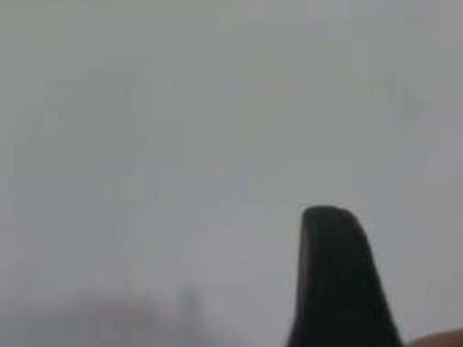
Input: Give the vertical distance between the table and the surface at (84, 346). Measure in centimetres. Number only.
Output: 0.0
